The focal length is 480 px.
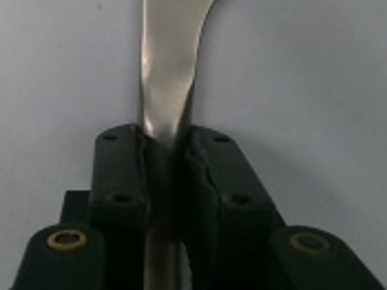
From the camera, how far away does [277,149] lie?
4.33 inches

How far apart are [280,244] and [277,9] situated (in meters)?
0.055

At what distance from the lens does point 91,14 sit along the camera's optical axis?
100 millimetres

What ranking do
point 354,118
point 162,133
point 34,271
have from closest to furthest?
point 34,271
point 162,133
point 354,118

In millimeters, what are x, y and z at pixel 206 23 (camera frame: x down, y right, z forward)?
(-25, 2, 99)

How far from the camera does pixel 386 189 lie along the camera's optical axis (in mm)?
115

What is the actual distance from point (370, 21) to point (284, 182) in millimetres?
39

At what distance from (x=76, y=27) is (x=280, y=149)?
0.052 metres

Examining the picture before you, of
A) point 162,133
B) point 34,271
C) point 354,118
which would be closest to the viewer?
point 34,271

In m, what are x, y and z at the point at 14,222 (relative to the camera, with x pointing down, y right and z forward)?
(0.018, -0.041, 0.105)

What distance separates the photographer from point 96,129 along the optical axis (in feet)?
0.342

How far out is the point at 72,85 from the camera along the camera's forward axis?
102 millimetres

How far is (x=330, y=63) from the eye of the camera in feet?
0.356

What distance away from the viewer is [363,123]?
0.366 feet

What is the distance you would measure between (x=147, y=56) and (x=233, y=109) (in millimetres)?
23

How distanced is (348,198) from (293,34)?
0.038 metres

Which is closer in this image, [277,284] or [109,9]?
[277,284]

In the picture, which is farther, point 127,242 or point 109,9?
point 109,9

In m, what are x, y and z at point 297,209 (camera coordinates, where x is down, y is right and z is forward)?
(0.014, 0.022, 0.113)

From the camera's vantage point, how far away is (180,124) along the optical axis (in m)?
0.089

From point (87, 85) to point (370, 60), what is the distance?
61 mm

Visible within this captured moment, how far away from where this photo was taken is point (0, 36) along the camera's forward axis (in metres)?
0.098

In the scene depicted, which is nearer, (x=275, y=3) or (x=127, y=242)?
(x=127, y=242)
